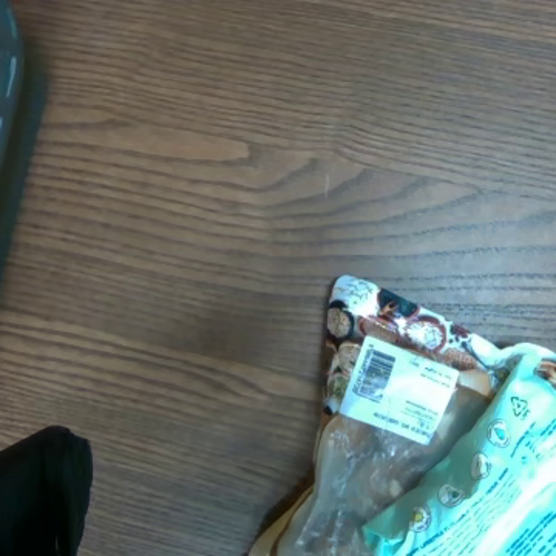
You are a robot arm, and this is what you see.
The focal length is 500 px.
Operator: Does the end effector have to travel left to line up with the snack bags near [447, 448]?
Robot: Nope.
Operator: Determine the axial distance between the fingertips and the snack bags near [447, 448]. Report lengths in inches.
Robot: Around 4.3 in to go.
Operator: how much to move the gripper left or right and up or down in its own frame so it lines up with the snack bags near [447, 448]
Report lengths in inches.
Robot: Shift 2.3 in right and 4.2 in down.
